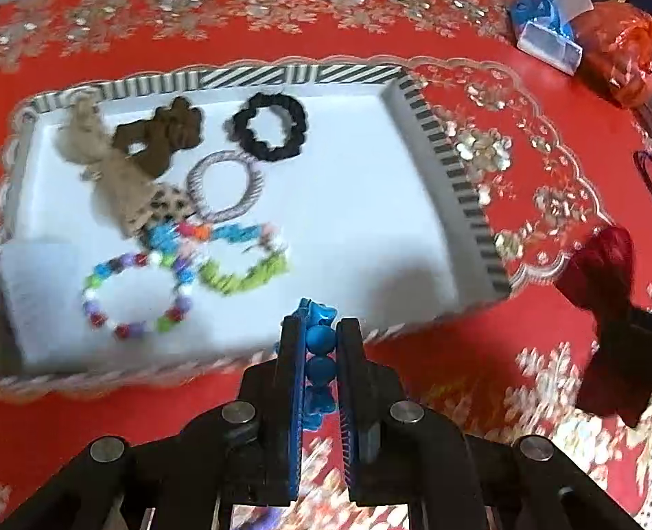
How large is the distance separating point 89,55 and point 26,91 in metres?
0.076

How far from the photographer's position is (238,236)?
0.918ft

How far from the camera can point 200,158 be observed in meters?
0.306

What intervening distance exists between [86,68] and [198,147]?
16.8 cm

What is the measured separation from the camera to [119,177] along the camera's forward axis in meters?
0.251

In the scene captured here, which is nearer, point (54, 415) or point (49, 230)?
point (54, 415)

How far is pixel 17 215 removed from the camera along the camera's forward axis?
0.775 feet

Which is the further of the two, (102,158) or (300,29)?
(300,29)

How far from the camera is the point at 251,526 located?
0.671ft

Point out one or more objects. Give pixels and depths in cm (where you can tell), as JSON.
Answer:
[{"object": "blue beaded bracelet", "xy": [316, 353]}, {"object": "tray", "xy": [449, 167], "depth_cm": 31.7}]

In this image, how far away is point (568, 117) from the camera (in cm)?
44.7

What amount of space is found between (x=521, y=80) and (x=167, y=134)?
424 mm

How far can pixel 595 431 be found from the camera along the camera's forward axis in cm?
27.1

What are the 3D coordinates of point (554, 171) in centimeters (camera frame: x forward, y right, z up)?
(39.0, 24.1, 9.3)

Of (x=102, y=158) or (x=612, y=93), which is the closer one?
(x=102, y=158)

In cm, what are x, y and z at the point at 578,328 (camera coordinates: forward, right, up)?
(31.0, 21.2, -5.7)

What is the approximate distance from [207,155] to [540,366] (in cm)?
30.1

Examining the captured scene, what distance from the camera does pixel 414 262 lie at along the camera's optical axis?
0.994 ft
